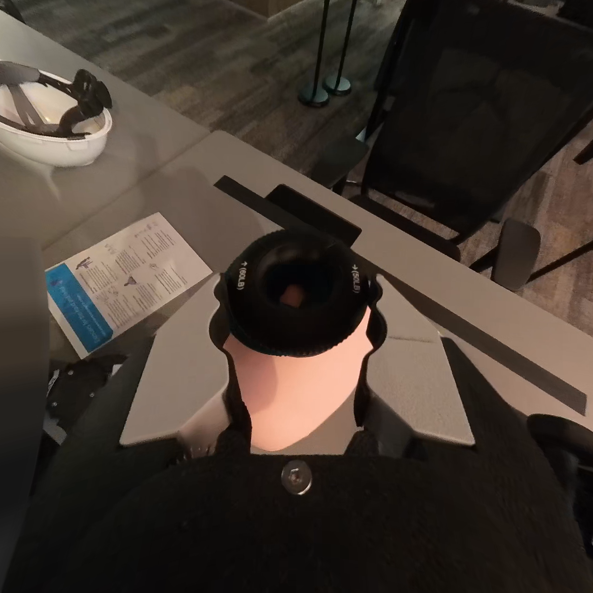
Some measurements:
I need to know if the printed leaflet at pixel (124, 279) is closer than 30 cm to the camera.
A) No
B) Yes
=> A
How far away does the black office chair at pixel (475, 106) sit from the point where this was shot?
A) 71.5 cm
B) 38.3 cm
=> A
Is the spot at (222, 487) more in the foreground than the spot at (559, 116)?
A) No
B) Yes
=> B
